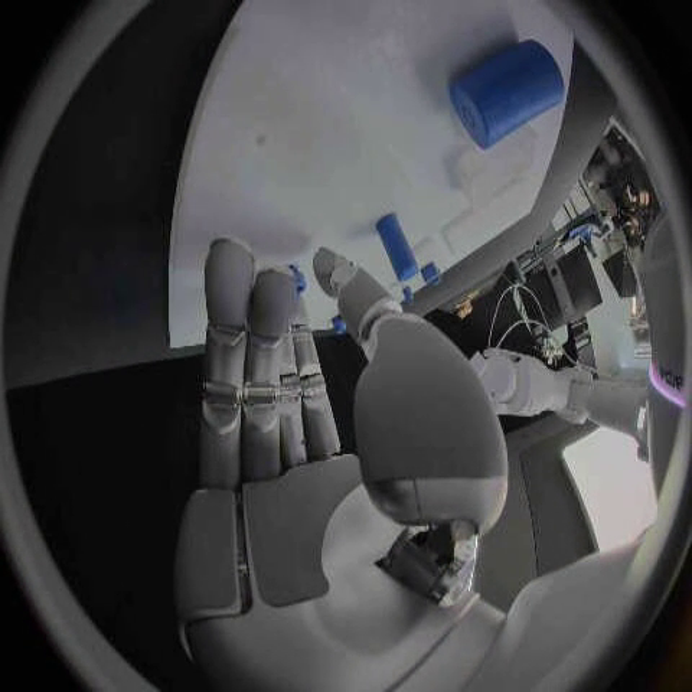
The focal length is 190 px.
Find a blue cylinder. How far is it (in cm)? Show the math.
Pixel: (404, 265)
Edges: (384, 217), (410, 278)
Span in pixels = √((410 - 384)² + (278 - 217)²) = 66 px
Physical span ≈ 4.0 cm
Depth = focal length · physical span / span in pixels = 190 · 4.0 / 66 = 11.5 cm
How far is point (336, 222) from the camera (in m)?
0.126
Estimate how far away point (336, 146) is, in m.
0.076
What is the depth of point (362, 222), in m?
0.136
